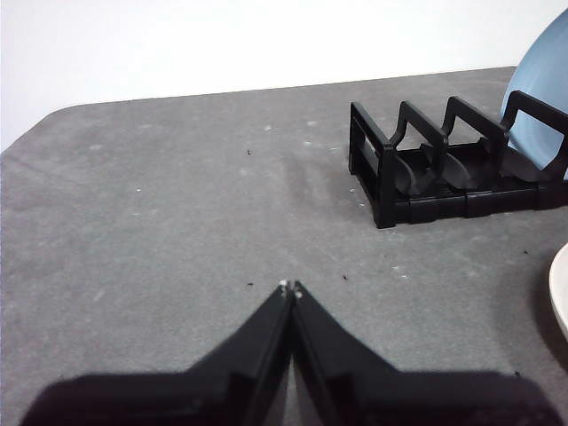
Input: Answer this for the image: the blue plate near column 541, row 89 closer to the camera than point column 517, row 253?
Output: no
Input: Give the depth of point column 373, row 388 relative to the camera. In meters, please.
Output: Maybe 0.054 m.
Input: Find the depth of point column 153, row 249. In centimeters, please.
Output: Roughly 34.6 cm from the viewpoint.
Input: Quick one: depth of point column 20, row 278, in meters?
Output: It's 0.325 m away.
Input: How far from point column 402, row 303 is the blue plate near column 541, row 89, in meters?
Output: It's about 0.309 m.
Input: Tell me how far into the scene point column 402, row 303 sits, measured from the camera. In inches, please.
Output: Somewhere near 11.1 in.
